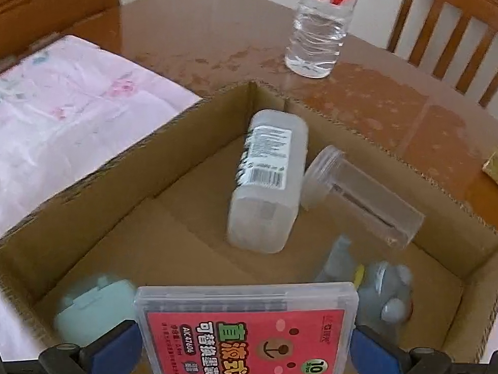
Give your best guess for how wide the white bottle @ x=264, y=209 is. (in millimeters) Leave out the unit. 40
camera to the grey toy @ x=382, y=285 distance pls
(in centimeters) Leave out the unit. 21.9
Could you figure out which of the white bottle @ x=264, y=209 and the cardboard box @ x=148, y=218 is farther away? cardboard box
